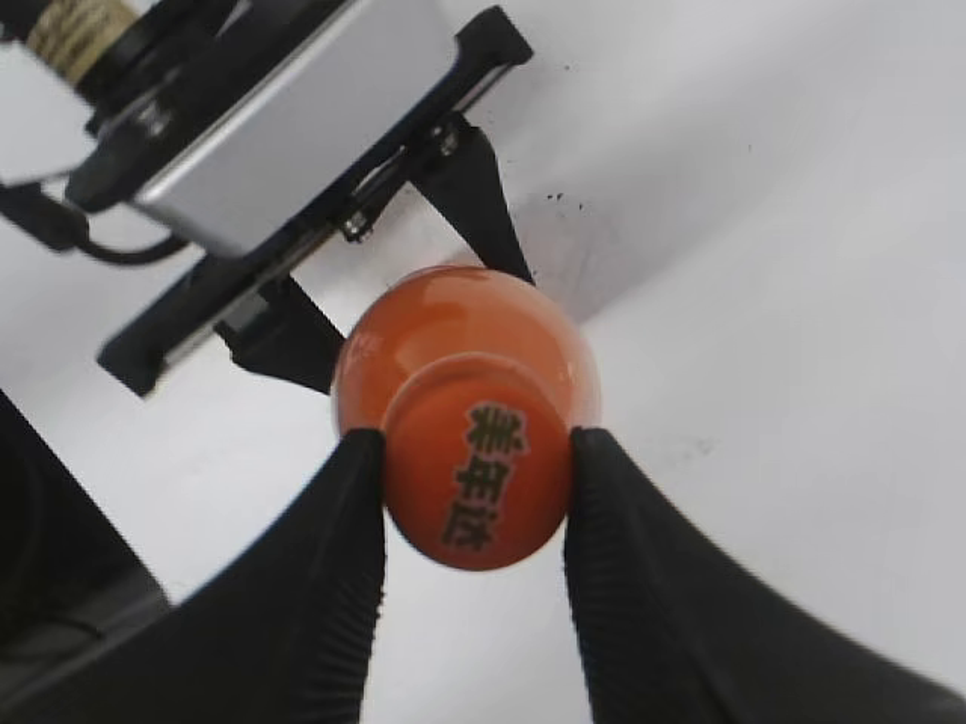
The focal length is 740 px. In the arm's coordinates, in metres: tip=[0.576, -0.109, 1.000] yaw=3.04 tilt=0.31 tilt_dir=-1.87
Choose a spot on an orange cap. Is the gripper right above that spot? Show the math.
Orange cap: pixel (474, 474)
Spot straight below the gripper: (479, 490)
Offset right in the image ≈ -0.002 m
Offset up in the image ≈ 0.006 m
Image right, in the arm's axes = (cos(yaw), sin(yaw)) = (cos(3.04), sin(3.04)) = (-0.995, 0.101)
Image up, in the arm's axes = (-sin(yaw), cos(yaw)) = (-0.101, -0.995)
Move = offset right · image right + offset up · image up = -0.002 · (-0.995, 0.101) + 0.006 · (-0.101, -0.995) = (0.001, -0.006) m
Target = tip + move = (0.576, -0.109) + (0.001, -0.006) = (0.577, -0.115) m
Length of the move = √(0.001² + (-0.006)²) = 0.006 m
Lined up (within 0.02 m)? 0.006 < 0.02, so yes
